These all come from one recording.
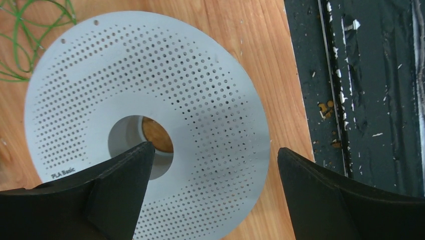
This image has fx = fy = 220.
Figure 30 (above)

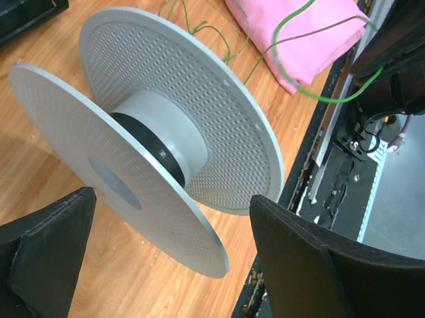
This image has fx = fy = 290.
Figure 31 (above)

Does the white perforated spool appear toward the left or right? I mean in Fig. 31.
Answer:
Left.
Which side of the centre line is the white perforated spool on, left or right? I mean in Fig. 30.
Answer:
Left.
